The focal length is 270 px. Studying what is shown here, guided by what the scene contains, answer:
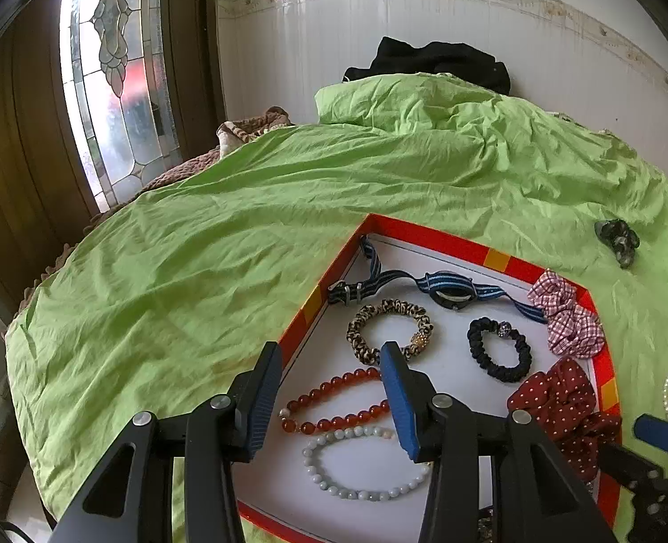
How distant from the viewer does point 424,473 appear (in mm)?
119

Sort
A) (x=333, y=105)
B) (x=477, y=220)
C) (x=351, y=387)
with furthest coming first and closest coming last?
(x=333, y=105) → (x=477, y=220) → (x=351, y=387)

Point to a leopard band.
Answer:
(390, 330)

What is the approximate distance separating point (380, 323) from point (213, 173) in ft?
1.21

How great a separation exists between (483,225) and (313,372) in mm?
290

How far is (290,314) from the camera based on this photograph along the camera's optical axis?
0.693 ft

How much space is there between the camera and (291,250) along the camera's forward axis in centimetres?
26.1

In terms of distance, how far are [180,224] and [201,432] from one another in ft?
0.95

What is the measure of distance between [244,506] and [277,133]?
535mm

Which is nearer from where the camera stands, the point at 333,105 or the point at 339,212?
the point at 339,212

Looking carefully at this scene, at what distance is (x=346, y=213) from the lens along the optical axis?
30.4 cm

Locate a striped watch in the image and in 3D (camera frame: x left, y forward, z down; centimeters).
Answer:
(450, 288), at (-9.9, 21.7, 1.4)

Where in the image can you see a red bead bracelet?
[335,401]

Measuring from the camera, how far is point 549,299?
7.53 inches

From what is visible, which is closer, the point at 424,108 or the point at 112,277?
the point at 112,277

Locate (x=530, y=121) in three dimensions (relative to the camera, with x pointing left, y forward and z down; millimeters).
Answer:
(-384, 373, -297)

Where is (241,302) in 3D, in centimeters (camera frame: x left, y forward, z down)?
(7.6, 21.6, 2.6)

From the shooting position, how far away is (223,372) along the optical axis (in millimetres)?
168

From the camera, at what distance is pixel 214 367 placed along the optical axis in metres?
0.17

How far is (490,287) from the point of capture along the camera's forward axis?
22.3 centimetres

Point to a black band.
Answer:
(499, 350)

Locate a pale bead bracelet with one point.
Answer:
[361,466]

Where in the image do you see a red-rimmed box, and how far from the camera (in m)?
(446, 239), 0.255 m
